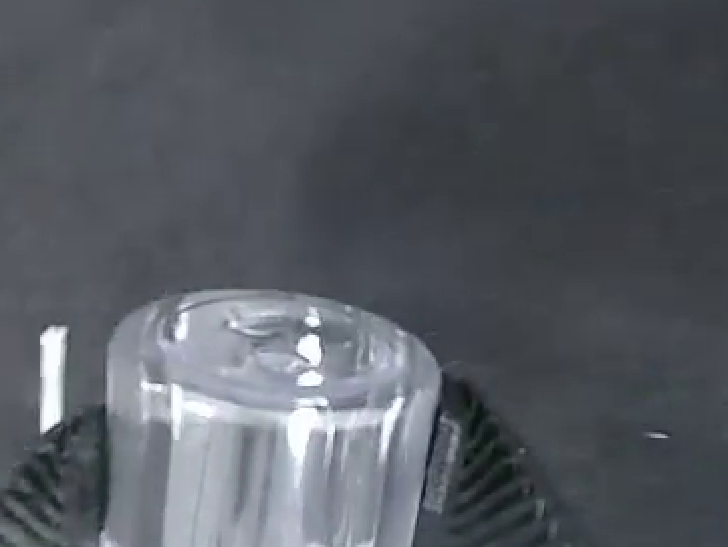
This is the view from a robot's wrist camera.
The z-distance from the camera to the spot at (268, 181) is 16.1 centimetres.
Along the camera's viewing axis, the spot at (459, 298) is 16.2 centimetres out.
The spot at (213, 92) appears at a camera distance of 15.9 centimetres.
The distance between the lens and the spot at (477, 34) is 15.5 centimetres.
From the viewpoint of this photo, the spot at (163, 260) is 16.5 centimetres away.
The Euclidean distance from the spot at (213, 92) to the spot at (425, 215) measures 4.3 centimetres.
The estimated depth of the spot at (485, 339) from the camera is 16.3 centimetres.
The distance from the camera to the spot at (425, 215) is 16.0 centimetres.
